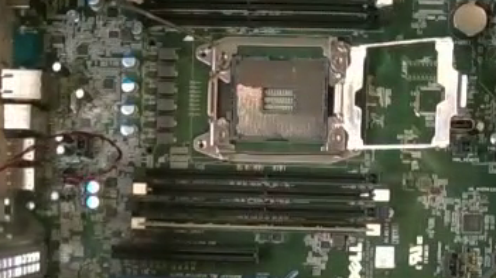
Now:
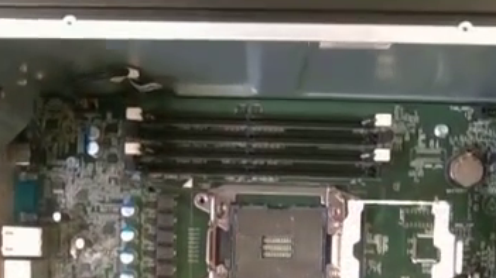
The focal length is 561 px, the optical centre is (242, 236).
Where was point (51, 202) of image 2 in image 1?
[51, 56]
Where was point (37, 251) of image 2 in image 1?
[37, 95]
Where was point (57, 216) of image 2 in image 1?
[57, 67]
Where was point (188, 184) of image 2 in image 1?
[189, 37]
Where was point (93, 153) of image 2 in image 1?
[94, 4]
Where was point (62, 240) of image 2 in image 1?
[62, 95]
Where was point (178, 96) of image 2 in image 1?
out of view
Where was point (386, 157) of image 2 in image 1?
[388, 1]
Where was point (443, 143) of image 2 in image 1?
out of view
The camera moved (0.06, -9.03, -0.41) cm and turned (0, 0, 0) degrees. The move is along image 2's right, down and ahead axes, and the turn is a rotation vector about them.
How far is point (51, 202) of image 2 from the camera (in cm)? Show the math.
Same point in image 1: (51, 56)
Lens distortion: small
Corrected for the turn = (51, 56) rotated by (0, 0, 0) degrees = (51, 56)
Disparity in y = 56 - 202 = -146 px
Pixels from centre = 56 - 236 = -180 px
Depth = (focal length · move down - pixels from centre · move ahead) / disparity = (561 · (-9.03) - (-180) · (-0.41)) / (-146) = (-5065.83 - 73.8) / (-146) = -5139.63 / (-146) = 35.2 cm
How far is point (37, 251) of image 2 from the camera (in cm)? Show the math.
Same point in image 1: (37, 95)
Lens distortion: small
Corrected for the turn = (37, 95) rotated by (0, 0, 0) degrees = (37, 95)
Disparity in y = 95 - 251 = -156 px
Pixels from centre = 95 - 236 = -141 px
Depth = (focal length · move down - pixels from centre · move ahead) / disparity = (561 · (-9.03) - (-141) · (-0.41)) / (-156) = (-5065.83 - 57.81) / (-156) = -5123.64 / (-156) = 32.8 cm
